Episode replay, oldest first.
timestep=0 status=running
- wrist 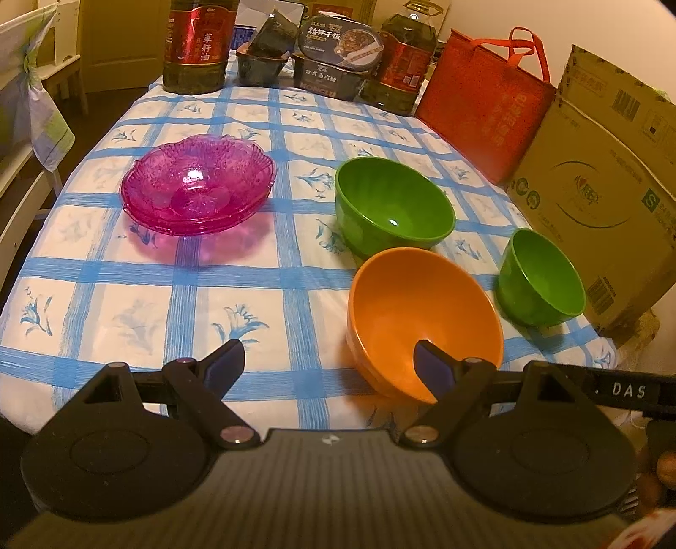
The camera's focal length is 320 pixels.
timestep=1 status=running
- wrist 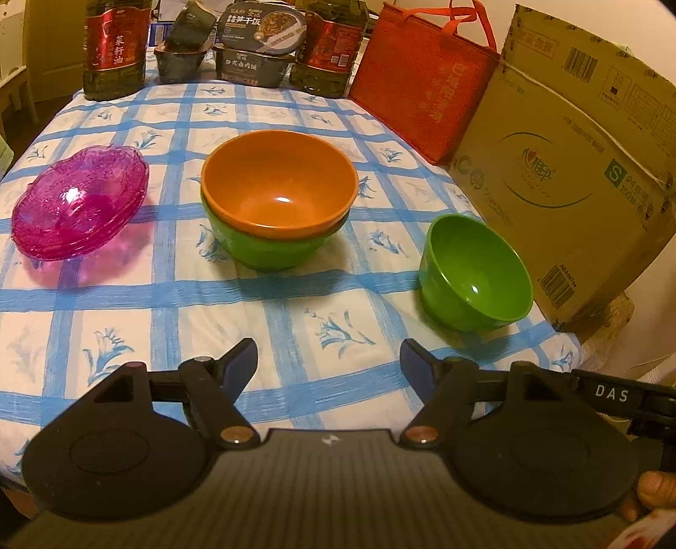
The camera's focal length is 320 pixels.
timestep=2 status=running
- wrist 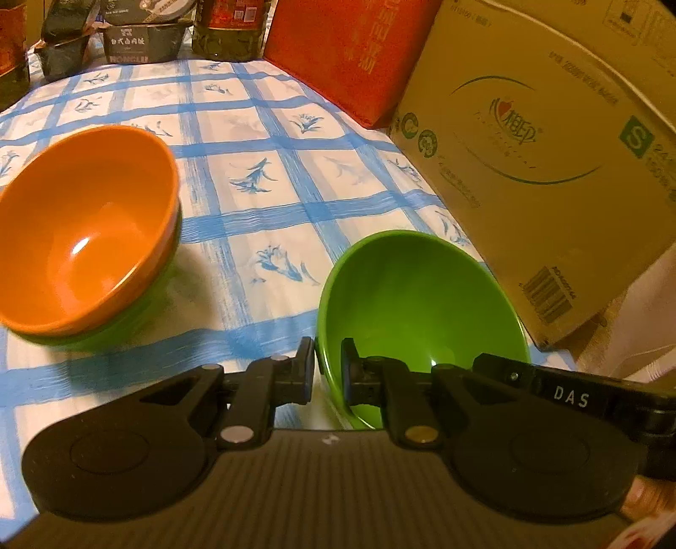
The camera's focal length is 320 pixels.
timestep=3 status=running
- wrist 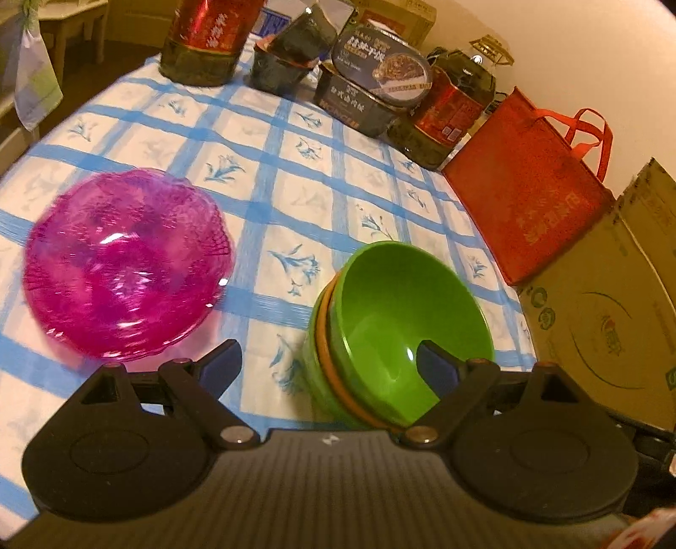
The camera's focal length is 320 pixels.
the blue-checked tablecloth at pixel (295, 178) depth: 42.9 centimeters
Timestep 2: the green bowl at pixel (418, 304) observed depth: 22.5 centimeters
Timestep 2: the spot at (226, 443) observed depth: 5.7 centimeters
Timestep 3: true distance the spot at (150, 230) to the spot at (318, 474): 27.9 centimeters
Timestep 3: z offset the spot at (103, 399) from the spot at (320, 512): 3.0 centimeters
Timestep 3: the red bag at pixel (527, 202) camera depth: 51.7 centimeters
